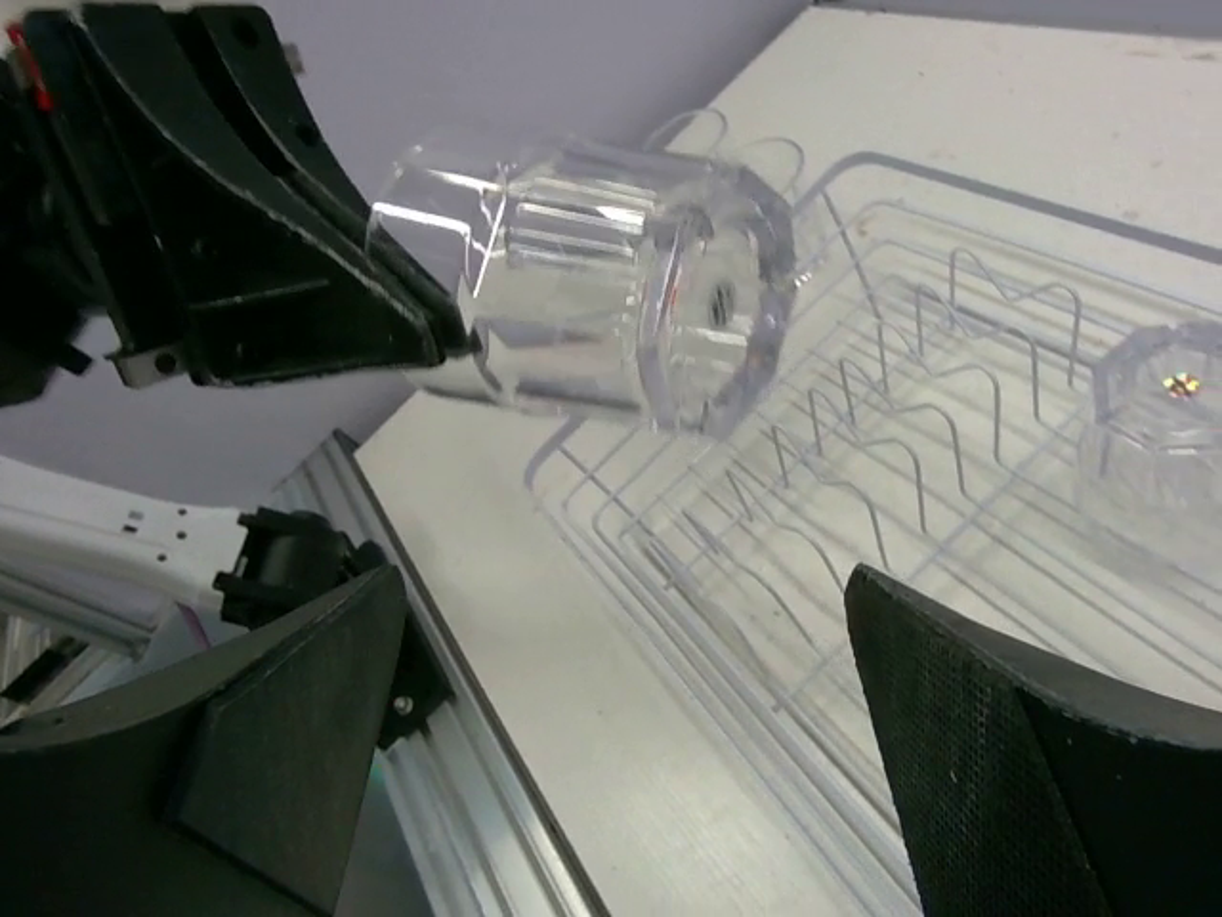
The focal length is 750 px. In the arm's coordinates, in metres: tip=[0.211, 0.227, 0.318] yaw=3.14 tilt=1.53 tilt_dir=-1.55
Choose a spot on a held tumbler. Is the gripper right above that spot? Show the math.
Held tumbler: pixel (592, 277)
Where the gripper would land: (926, 839)
Error right in the picture ~ 0.006 m, after correcting for the viewing angle (in raw pixels, the point is left of the landing spot)
Error up in the picture ~ 0.058 m
Picture right, in the arm's axes = (cos(yaw), sin(yaw)) = (cos(3.14), sin(3.14)) = (-1.000, 0.002)
Picture up, in the arm's axes = (-sin(yaw), cos(yaw)) = (-0.002, -1.000)
Move = error right * picture right + error up * picture up = 0.006 * (-1.000, 0.002) + 0.058 * (-0.002, -1.000) = (-0.006, -0.058) m
Target = tip + move = (0.211, 0.227) + (-0.006, -0.058) = (0.205, 0.169) m
Distance to move = sqrt((-0.006)**2 + (-0.058)**2) = 0.058 m
Lined up (within 0.02 m)? 0.058 >= 0.02, so no
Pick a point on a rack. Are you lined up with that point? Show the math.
Rack: pixel (860, 383)
Where the gripper would land: (926, 839)
Error right in the picture ~ 0.023 m, after correcting for the viewing angle (in raw pixels, the point is left of the landing spot)
Error up in the picture ~ 0.288 m
Picture right, in the arm's axes = (cos(yaw), sin(yaw)) = (cos(3.14), sin(3.14)) = (-1.000, 0.002)
Picture up, in the arm's axes = (-sin(yaw), cos(yaw)) = (-0.002, -1.000)
Move = error right * picture right + error up * picture up = 0.023 * (-1.000, 0.002) + 0.288 * (-0.002, -1.000) = (-0.024, -0.288) m
Target = tip + move = (0.211, 0.227) + (-0.024, -0.288) = (0.187, -0.061) m
Distance to move = sqrt((-0.024)**2 + (-0.288)**2) = 0.289 m
Lined up (within 0.02 m)? 0.289 >= 0.02, so no
